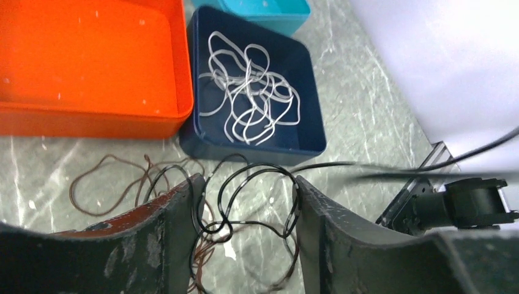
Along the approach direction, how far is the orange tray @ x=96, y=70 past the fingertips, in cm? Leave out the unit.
16.2
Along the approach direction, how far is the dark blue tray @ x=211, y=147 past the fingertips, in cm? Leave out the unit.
9.5
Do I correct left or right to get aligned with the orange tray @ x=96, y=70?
left
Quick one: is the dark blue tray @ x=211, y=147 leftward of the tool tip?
Yes.
